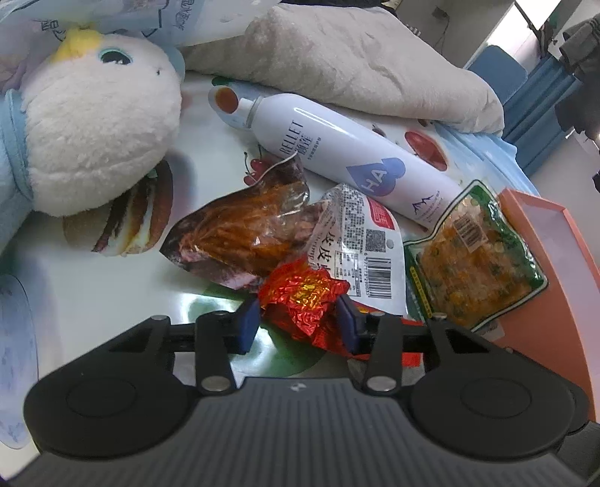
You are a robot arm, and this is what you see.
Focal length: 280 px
(1) distance from the point at (459, 402) to the point at (278, 147)? I need it in inches. Answer in JSON.
Solution: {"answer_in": 8.5}
(2) Please estimate how far the point at (450, 33) lies from the point at (508, 260). I need it in inches. Answer in JSON.
Solution: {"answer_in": 80.9}
(3) what depth is the point at (115, 275) at
I need it in inches. Answer in JSON.
Solution: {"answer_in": 5.6}
